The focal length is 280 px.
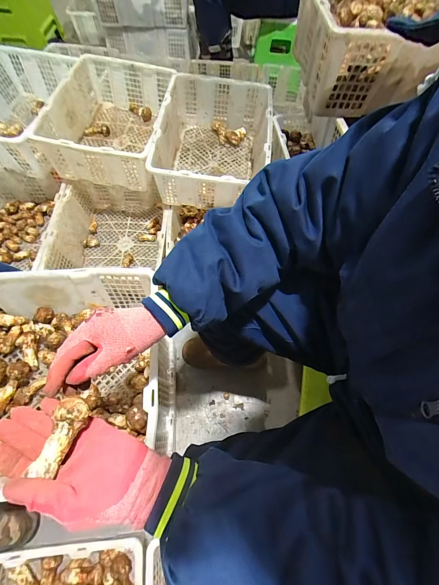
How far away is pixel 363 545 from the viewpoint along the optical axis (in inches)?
8.77

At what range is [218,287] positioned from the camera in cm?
33.9

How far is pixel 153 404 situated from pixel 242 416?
1.394ft

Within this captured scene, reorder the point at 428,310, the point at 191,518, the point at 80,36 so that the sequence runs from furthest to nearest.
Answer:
the point at 80,36 > the point at 191,518 > the point at 428,310

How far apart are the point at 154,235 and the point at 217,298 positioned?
768mm

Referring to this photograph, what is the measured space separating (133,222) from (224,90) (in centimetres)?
56.9

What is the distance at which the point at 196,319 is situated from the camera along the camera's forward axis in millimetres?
340

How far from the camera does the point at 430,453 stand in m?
0.18

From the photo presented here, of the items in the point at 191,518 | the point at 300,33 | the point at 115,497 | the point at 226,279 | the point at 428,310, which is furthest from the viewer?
the point at 300,33

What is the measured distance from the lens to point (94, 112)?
3.556ft

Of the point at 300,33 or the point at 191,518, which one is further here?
the point at 300,33

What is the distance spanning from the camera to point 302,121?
936mm

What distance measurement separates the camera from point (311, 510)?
0.811 feet

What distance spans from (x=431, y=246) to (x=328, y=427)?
27.1cm

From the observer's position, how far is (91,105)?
107.9 centimetres

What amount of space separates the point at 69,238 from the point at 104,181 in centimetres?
22.9

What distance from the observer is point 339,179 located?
28.5 centimetres

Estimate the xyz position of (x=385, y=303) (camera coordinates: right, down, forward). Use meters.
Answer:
(0.137, 0.009, 0.230)

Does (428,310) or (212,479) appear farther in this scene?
(212,479)

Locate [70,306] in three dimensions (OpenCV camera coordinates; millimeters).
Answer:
(-337, 32, 632)

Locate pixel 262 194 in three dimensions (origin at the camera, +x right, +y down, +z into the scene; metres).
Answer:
(0.053, -0.122, 0.349)

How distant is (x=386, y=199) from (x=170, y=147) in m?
0.90
